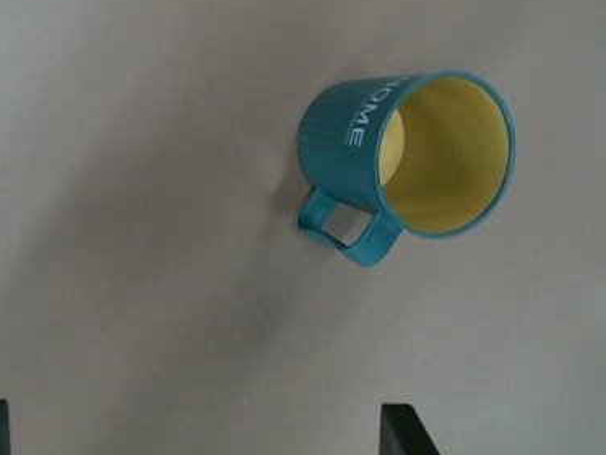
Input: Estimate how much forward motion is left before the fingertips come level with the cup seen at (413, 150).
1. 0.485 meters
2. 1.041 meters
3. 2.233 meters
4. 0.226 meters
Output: 4
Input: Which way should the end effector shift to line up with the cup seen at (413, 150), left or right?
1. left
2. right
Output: 2
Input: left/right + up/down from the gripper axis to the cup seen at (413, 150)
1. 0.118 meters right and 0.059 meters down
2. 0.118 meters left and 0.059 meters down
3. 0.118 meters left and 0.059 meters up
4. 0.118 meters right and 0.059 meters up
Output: 4
